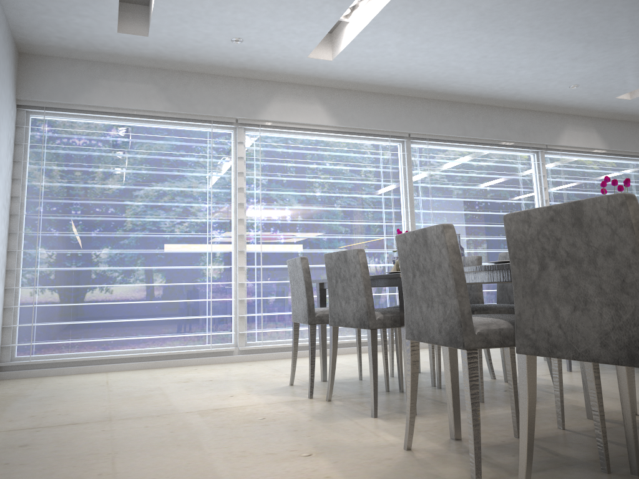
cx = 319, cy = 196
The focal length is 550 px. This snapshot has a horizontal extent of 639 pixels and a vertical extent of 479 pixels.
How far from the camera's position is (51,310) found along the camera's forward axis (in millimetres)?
4304

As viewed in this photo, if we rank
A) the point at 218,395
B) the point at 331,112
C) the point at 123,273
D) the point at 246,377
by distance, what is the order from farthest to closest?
the point at 331,112, the point at 123,273, the point at 246,377, the point at 218,395

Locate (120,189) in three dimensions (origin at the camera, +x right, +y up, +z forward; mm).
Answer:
(-1677, 52, 4640)

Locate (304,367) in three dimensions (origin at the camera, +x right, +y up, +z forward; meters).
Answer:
(-0.11, -1.29, 4.14)

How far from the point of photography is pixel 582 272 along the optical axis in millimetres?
1310

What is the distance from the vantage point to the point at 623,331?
1.22 meters

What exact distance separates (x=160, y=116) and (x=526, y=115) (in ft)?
13.0

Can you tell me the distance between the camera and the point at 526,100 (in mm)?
5887

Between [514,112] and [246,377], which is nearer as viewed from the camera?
[246,377]

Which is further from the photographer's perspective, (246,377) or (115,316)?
(115,316)

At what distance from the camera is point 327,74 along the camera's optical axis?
16.5 ft

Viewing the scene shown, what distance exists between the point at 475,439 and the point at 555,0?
10.7 ft

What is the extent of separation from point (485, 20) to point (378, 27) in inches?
30.9

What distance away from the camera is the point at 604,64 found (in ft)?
16.3

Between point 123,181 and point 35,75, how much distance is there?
107 centimetres

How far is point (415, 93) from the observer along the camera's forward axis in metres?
5.56

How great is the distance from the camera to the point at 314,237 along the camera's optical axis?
5192 mm

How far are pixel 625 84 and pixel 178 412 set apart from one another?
16.9ft

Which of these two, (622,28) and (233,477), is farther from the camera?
(622,28)

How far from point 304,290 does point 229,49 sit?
227cm

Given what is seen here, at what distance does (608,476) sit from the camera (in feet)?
5.35

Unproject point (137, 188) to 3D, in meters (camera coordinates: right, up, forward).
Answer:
(-1.55, 0.06, 4.69)

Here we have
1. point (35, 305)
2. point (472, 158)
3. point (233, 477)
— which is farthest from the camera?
point (472, 158)
